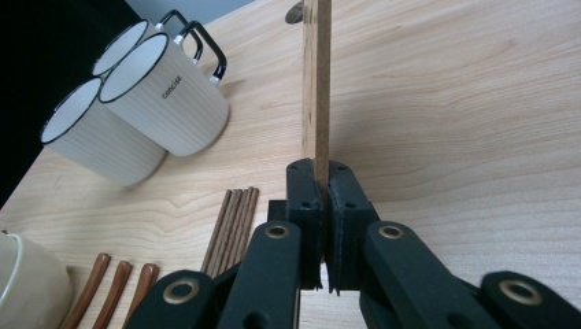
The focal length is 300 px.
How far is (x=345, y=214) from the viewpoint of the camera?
3.09 inches

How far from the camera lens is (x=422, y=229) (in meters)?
0.170

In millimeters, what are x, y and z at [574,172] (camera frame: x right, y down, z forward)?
(145, 4, 150)

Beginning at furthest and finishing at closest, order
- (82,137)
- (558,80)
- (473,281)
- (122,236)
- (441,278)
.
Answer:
1. (122,236)
2. (82,137)
3. (558,80)
4. (473,281)
5. (441,278)

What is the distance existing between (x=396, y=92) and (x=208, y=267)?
7.79 inches

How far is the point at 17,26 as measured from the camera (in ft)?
4.029

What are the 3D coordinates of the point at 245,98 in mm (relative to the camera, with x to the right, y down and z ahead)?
(-48, -74, 329)

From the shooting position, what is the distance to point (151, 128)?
0.277 metres

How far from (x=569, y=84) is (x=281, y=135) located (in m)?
0.197

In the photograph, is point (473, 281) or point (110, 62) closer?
point (473, 281)

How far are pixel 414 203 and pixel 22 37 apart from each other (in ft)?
5.551

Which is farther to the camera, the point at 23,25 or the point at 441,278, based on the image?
the point at 23,25

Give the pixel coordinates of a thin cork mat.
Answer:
(315, 82)

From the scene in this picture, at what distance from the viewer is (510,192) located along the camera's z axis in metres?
0.159

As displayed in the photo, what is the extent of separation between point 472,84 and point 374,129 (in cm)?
7.1

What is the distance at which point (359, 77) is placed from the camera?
260 millimetres

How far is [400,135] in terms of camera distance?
20.9cm

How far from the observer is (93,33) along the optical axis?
1410 millimetres
